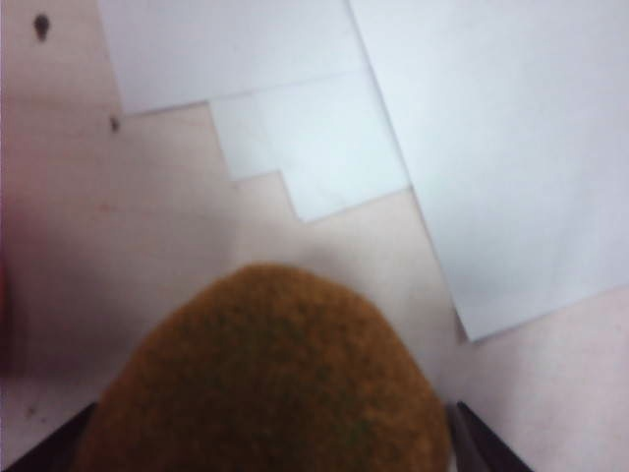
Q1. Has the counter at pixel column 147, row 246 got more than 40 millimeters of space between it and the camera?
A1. Yep.

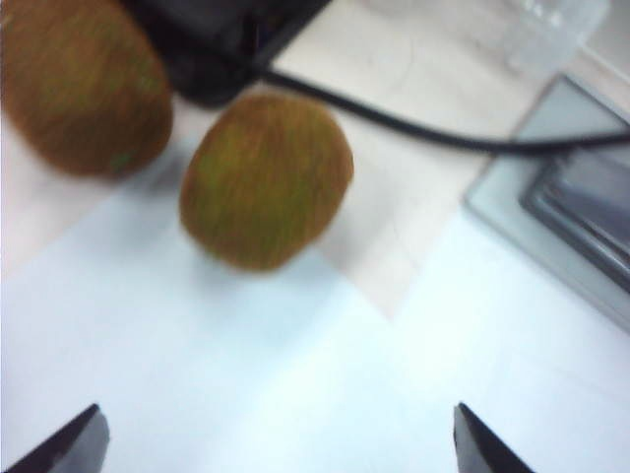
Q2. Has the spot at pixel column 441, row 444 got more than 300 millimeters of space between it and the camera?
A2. Nope.

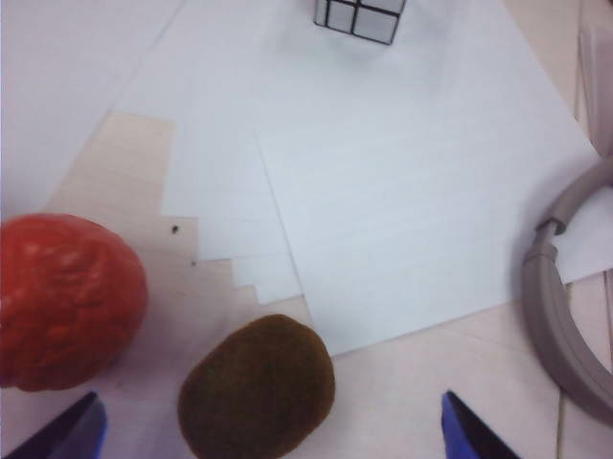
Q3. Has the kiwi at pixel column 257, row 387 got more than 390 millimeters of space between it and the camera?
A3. Nope.

